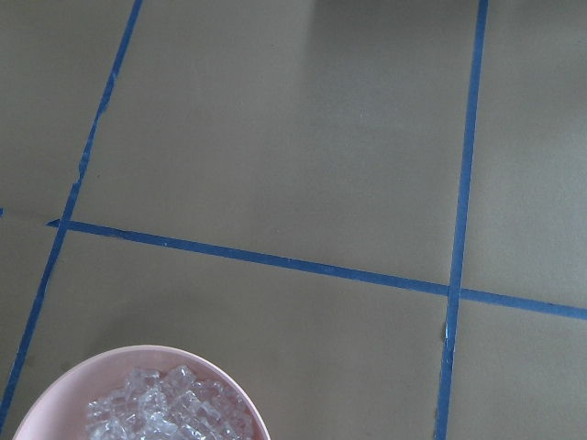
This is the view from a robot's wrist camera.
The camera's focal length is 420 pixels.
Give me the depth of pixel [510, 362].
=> ~0.386 m
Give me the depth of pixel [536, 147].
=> ~0.436 m
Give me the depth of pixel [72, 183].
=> ~0.457 m
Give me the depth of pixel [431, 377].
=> ~0.387 m
